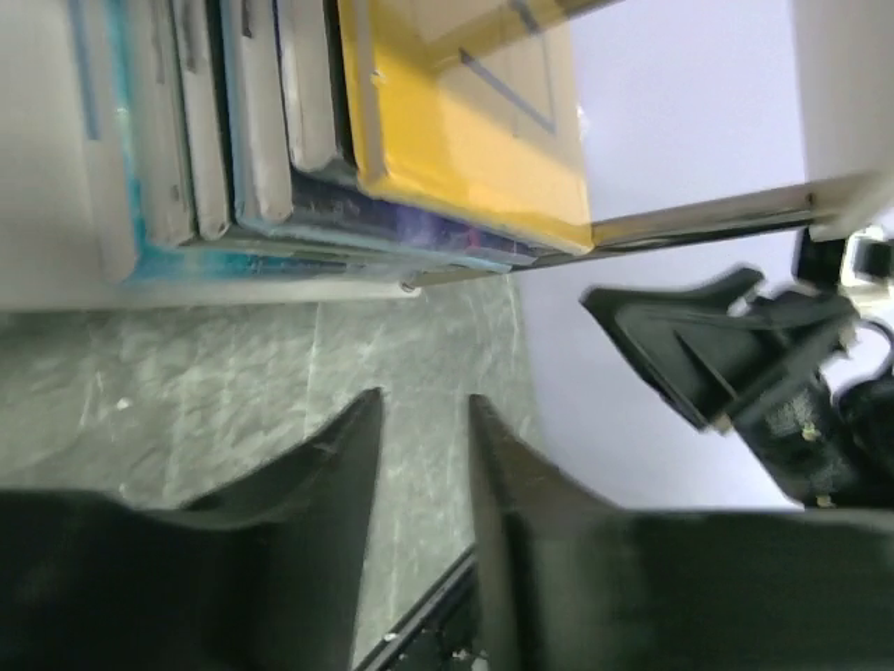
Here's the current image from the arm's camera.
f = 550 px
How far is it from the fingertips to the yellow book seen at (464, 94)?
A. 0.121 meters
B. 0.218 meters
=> A
